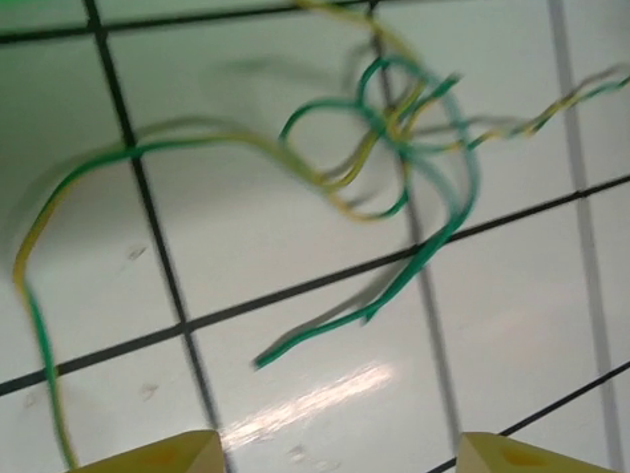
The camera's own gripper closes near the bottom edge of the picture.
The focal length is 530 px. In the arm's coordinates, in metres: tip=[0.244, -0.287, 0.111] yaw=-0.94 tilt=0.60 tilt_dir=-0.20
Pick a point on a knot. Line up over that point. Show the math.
Knot: at (395, 129)
Going straight down, the gripper lands at: (204, 343)
Error right in the picture ≈ 0.076 m
Error up in the picture ≈ 0.081 m
Picture right, in the arm's axes = (cos(yaw), sin(yaw)) = (cos(-0.94), sin(-0.94)) = (0.590, -0.808)
Picture up, in the arm's axes = (-sin(yaw), cos(yaw)) = (0.808, 0.590)
Move = error right · picture right + error up · picture up = 0.076 · (0.590, -0.808) + 0.081 · (0.808, 0.590) = (0.110, -0.014) m
New position = tip + move = (0.244, -0.287) + (0.110, -0.014) = (0.354, -0.301) m
Distance to move = √(0.110² + (-0.014)²) = 0.111 m
Lined up before the move (within 0.02 m)? 0.111 ≥ 0.02, so no
